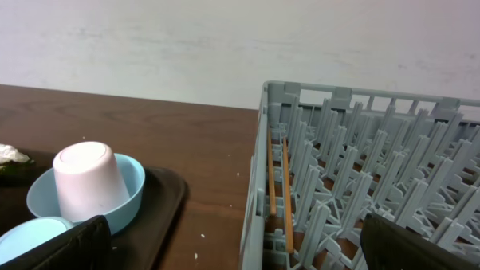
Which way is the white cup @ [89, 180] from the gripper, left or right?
The white cup @ [89, 180] is positioned to the gripper's left.
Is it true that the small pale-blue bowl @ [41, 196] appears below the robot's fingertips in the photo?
No.
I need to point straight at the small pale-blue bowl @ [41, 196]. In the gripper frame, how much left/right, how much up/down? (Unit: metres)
In the gripper frame, pointing the fingers straight at the small pale-blue bowl @ [41, 196] calls for a shift of 0.204 metres left and 0.097 metres down.
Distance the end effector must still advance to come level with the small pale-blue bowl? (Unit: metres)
The forward distance from the fingertips along the gripper's axis to the small pale-blue bowl is 0.154 metres.
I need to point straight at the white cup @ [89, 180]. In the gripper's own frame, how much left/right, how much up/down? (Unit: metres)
To line the gripper up with the white cup @ [89, 180] in its own frame, it should move 0.136 metres left and 0.066 metres down.
